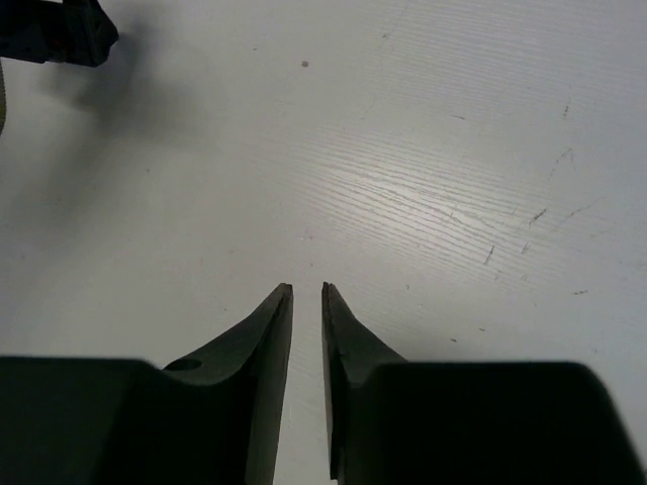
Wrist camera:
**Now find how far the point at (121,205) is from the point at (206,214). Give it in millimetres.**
Approximately 104 mm.

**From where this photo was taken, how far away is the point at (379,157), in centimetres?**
Approximately 32.6 cm.

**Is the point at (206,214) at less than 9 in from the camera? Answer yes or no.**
No.

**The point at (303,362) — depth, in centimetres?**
Approximately 33.2 cm.

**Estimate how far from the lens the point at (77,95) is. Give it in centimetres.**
Approximately 43.9 cm.

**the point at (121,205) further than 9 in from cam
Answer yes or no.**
Yes.

